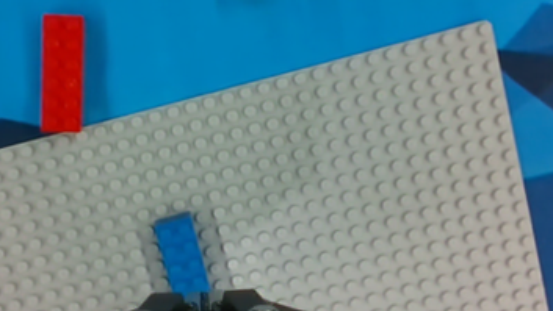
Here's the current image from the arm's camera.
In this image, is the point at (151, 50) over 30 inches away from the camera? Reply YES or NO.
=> NO
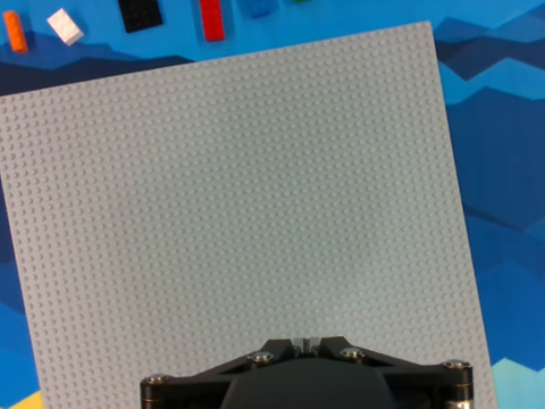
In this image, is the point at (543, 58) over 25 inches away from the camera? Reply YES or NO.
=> NO
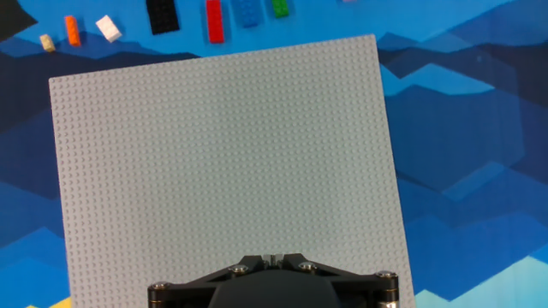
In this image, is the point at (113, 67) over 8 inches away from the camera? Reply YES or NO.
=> YES
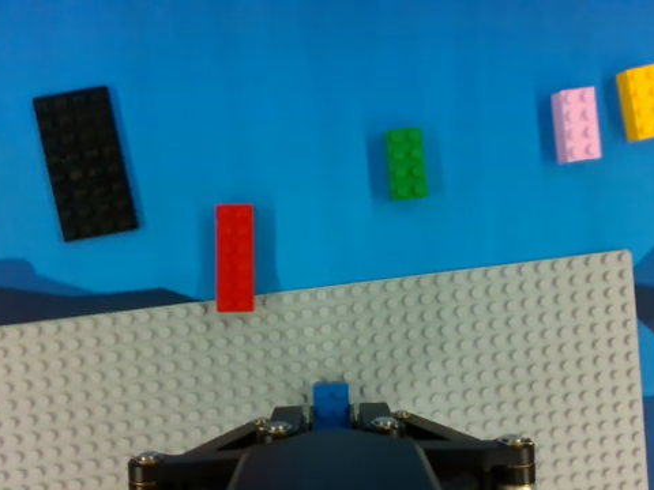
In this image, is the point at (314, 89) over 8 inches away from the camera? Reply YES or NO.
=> YES
